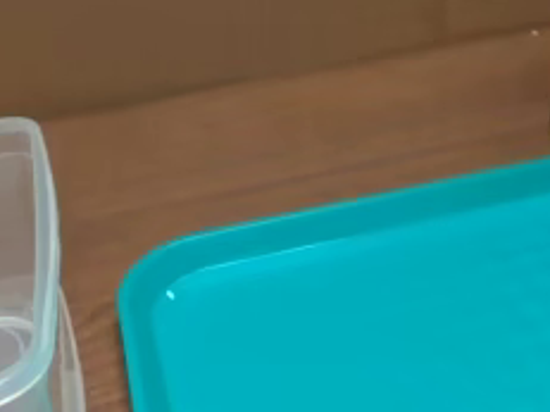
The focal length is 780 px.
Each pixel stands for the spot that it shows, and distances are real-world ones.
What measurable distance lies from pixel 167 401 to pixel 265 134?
0.825 feet

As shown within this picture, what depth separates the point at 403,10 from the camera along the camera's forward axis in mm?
632

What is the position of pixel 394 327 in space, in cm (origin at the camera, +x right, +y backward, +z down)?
(5.4, -36.4, 5.6)

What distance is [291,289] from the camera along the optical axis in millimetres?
391

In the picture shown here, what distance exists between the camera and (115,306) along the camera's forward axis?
390mm

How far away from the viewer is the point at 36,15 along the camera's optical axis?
0.553 meters

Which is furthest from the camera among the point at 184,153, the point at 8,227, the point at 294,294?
the point at 184,153

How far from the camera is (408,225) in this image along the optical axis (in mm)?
431

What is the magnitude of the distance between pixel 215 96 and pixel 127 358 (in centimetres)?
31.0

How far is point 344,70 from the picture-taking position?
0.626 metres

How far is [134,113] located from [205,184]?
0.132 metres

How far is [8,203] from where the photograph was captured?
35.2 cm

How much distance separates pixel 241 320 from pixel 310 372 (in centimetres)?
4.8

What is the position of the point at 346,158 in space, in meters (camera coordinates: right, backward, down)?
(0.045, -0.507, -0.031)

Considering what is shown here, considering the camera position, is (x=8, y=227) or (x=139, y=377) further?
(x=8, y=227)

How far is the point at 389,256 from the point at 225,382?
11.8 centimetres

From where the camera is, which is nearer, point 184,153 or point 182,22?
point 184,153

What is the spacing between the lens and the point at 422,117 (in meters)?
0.546

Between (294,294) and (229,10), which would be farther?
(229,10)

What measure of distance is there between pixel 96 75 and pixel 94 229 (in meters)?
0.181

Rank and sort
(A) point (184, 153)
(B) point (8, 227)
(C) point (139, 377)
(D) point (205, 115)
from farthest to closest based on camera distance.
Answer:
(D) point (205, 115) → (A) point (184, 153) → (B) point (8, 227) → (C) point (139, 377)

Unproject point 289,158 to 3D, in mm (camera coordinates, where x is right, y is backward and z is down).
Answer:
(8, -509, -31)

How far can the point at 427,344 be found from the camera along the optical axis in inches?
13.93
